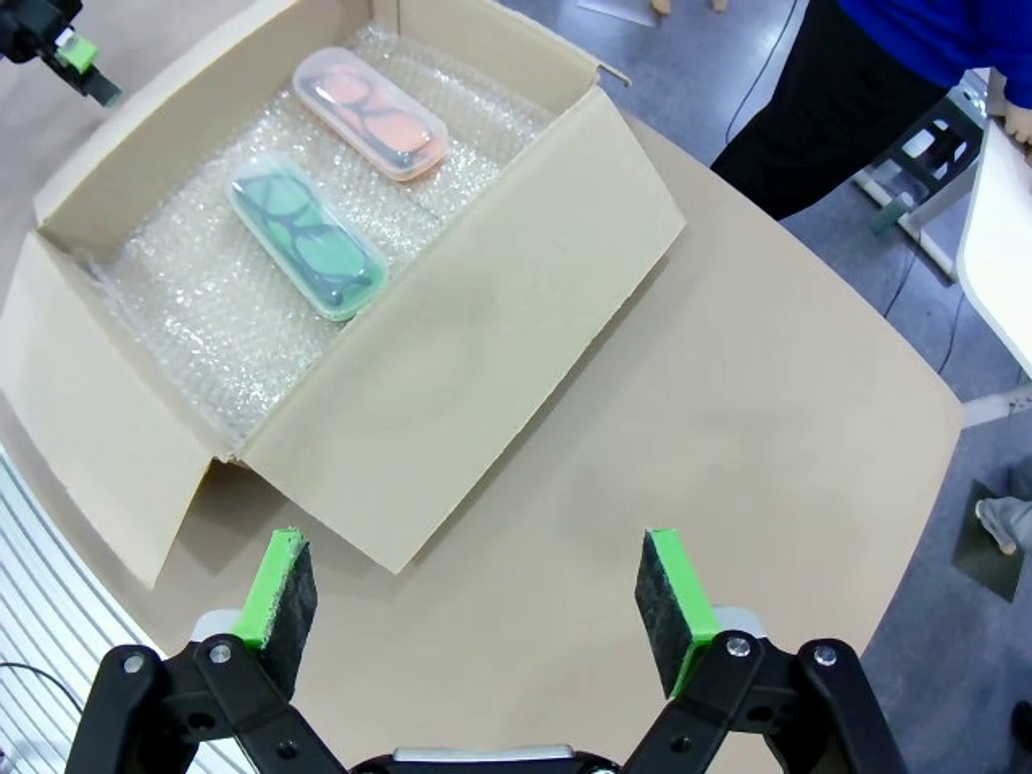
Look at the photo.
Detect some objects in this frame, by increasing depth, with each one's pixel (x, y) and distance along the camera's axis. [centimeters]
- open cardboard box: [416, 399], 33.8 cm
- green glasses case: [329, 262], 39.4 cm
- clear bubble wrap: [220, 320], 39.7 cm
- white table: [749, 402], 43.6 cm

